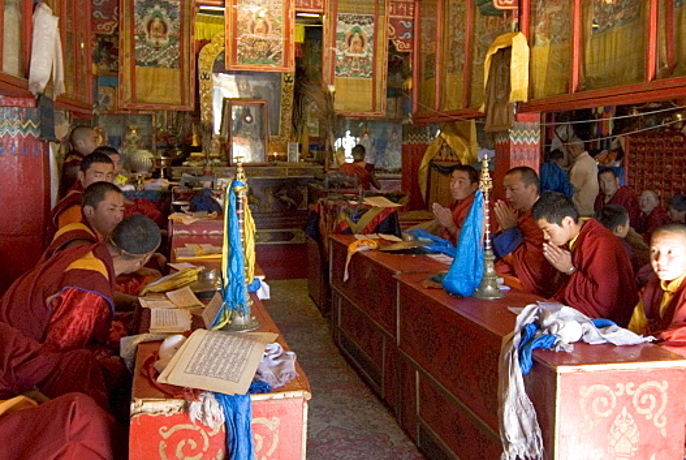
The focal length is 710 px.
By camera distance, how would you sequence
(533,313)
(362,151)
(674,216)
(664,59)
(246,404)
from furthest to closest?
1. (362,151)
2. (674,216)
3. (664,59)
4. (533,313)
5. (246,404)

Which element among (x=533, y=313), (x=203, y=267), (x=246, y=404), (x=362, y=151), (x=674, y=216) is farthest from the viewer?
(x=362, y=151)

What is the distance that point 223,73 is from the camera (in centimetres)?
1319

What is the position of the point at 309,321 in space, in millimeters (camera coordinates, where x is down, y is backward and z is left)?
(932, -7440, 347)

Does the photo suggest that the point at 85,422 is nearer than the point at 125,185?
Yes

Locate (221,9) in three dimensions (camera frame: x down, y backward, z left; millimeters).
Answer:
(-3342, -10572, 1832)

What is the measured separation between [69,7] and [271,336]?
6490 millimetres

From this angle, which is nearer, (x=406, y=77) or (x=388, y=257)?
(x=388, y=257)

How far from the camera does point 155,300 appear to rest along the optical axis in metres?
4.12

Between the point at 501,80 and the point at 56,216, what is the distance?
4.06 meters

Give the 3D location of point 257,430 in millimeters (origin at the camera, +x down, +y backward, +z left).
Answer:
(695, -2538, 299)

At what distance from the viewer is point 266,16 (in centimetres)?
942

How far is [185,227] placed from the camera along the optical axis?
6.15 m

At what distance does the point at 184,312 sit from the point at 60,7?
465cm

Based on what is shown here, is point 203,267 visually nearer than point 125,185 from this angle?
Yes

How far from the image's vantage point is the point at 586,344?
9.74 feet

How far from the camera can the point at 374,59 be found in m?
9.87

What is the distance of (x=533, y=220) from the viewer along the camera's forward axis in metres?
5.14

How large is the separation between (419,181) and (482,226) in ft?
19.0

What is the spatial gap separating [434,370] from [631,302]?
4.06 ft

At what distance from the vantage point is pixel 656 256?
3.34 m

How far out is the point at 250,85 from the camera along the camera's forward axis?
13251 millimetres

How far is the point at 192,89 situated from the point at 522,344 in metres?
7.56
